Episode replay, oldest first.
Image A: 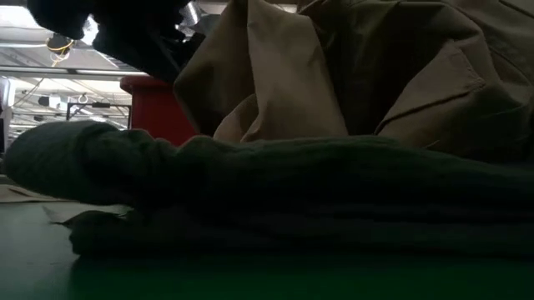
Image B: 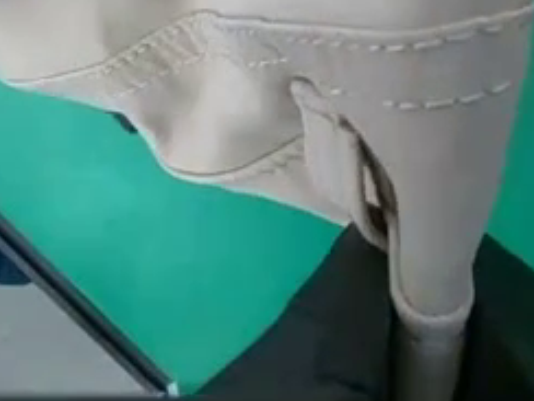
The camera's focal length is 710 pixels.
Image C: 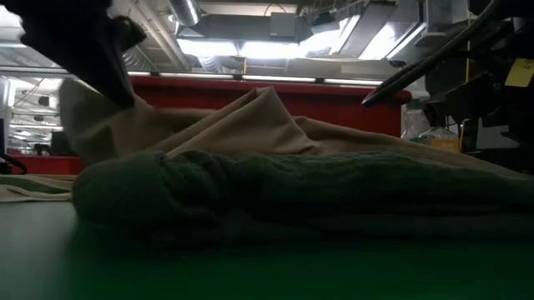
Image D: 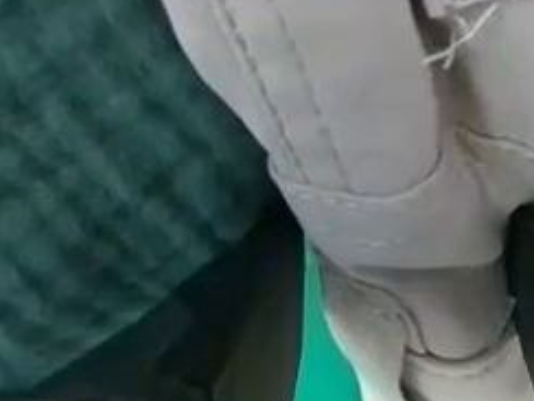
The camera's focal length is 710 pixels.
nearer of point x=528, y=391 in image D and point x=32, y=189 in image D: point x=32, y=189 in image D
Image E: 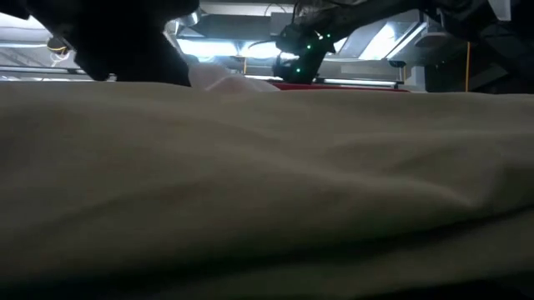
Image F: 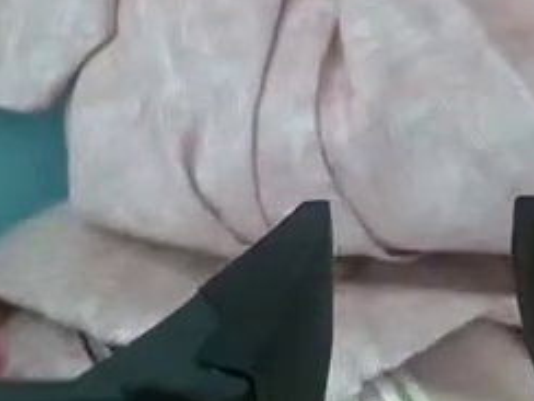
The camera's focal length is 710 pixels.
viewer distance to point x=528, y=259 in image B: 29 cm
